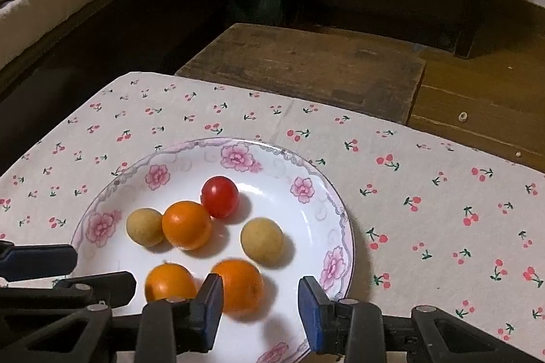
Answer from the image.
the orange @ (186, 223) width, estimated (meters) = 0.03
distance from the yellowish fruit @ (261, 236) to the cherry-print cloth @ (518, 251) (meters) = 0.19
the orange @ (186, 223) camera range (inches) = 9
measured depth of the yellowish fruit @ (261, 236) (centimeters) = 22
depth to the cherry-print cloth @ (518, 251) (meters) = 0.21
